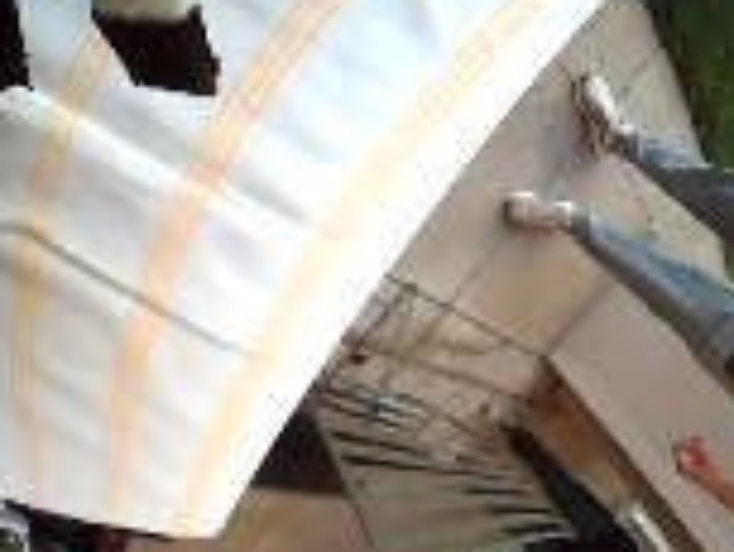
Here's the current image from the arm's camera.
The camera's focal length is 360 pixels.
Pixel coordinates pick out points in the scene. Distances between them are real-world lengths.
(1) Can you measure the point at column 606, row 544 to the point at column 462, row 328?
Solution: approx. 99.7 cm
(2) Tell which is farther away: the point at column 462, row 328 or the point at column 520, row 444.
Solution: the point at column 520, row 444
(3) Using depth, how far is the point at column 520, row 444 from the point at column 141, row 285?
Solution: approx. 173.6 cm
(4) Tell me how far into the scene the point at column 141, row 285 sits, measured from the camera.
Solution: approx. 15.8 cm
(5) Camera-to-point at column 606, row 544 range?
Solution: approx. 89.5 cm
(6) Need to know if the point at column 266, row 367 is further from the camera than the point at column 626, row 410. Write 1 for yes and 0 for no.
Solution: 0
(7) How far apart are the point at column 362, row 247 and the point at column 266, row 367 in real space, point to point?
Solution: approx. 8.6 cm
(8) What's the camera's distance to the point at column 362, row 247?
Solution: approx. 17.8 cm
